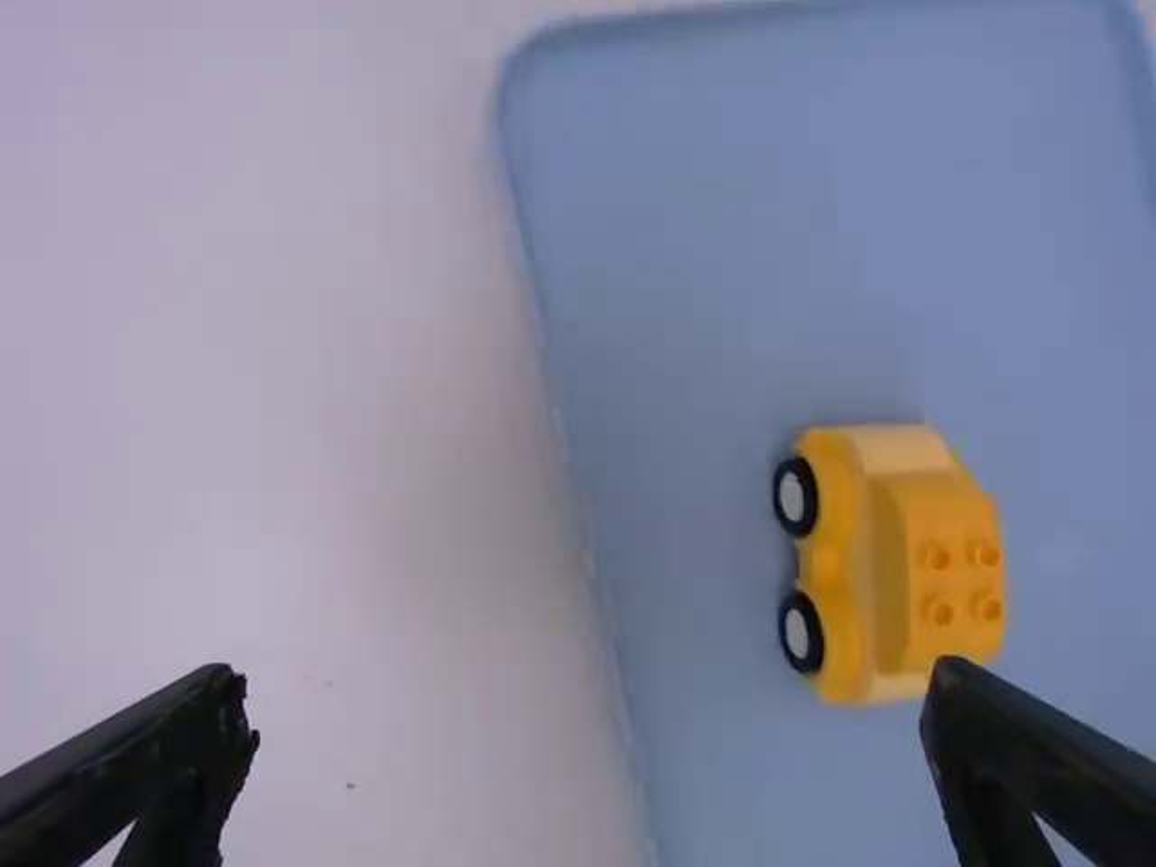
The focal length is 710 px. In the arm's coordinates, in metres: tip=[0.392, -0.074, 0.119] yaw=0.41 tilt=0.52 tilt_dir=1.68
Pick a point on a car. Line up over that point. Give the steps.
Car: pixel (896, 562)
Where the gripper would land: (512, 560)
Offset right in the picture: about 0.113 m
Offset up in the picture: about 0.002 m
Picture right, in the arm's axes = (cos(yaw), sin(yaw)) = (cos(0.41), sin(0.41)) = (0.917, 0.399)
Picture up, in the arm's axes = (-sin(yaw), cos(yaw)) = (-0.399, 0.917)
Move = offset right * picture right + offset up * picture up = 0.113 * (0.917, 0.399) + 0.002 * (-0.399, 0.917) = (0.103, 0.047) m
Target = tip + move = (0.392, -0.074) + (0.103, 0.047) = (0.495, -0.027) m
Length of the move = sqrt(0.103^2 + 0.047^2) = 0.113 m
Lined up before the move (within 0.02 m)? 0.113 >= 0.02, so no
